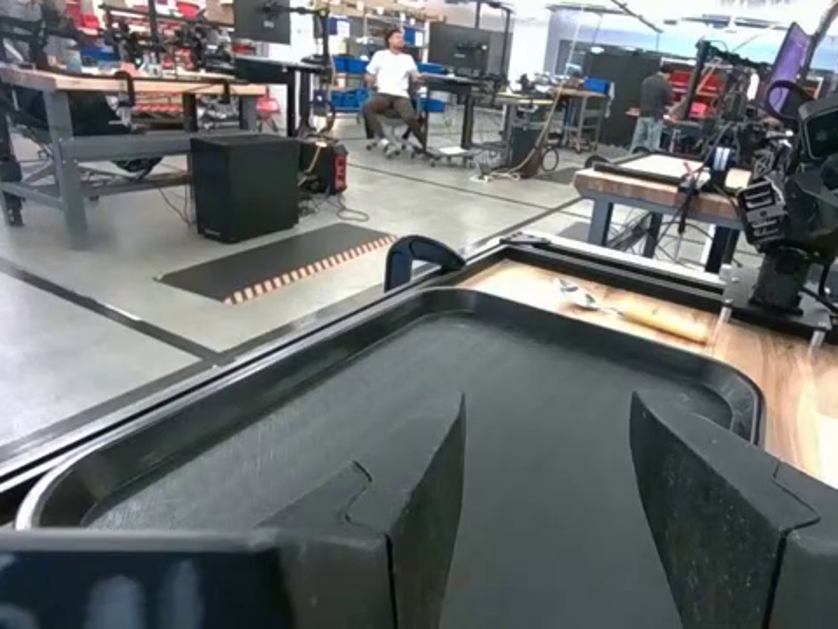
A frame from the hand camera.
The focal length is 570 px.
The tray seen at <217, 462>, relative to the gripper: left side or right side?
left
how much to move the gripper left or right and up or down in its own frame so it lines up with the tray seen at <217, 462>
left 7.5 in; down 5.8 in
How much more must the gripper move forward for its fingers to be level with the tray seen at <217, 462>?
approx. 8.0 in
